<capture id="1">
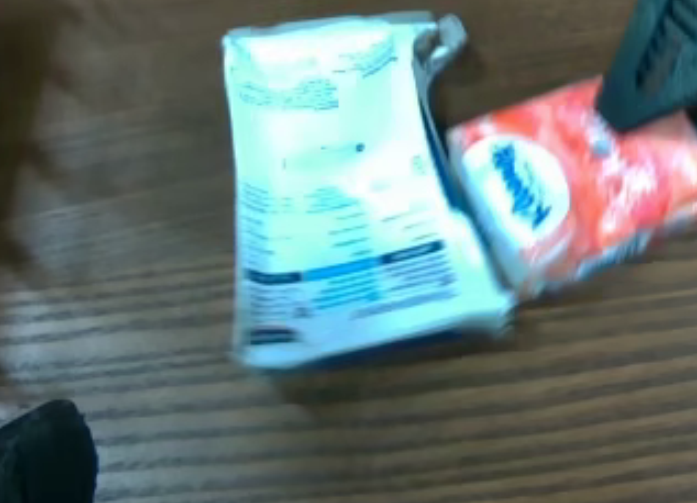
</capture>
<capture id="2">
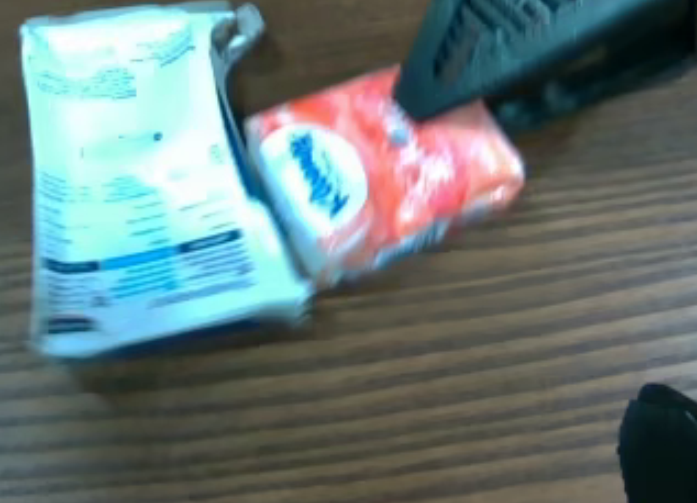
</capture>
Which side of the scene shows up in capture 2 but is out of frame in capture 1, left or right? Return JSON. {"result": "right"}
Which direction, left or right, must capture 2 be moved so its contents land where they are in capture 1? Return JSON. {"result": "right"}
